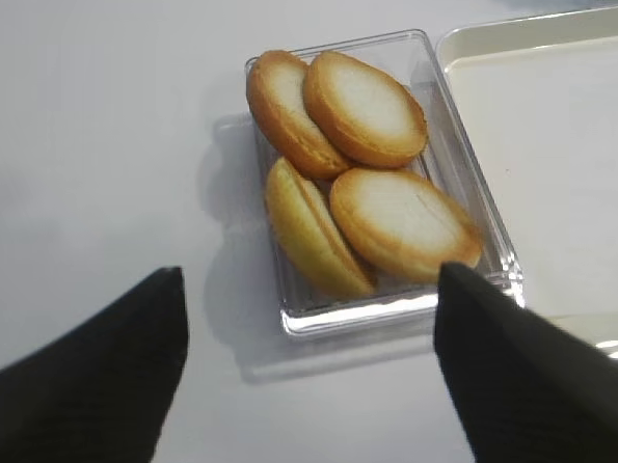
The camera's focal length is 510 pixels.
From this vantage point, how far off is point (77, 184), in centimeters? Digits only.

38.2

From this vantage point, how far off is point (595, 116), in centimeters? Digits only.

38.0

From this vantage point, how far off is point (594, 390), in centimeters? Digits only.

6.8

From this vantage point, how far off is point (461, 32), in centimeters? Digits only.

39.4

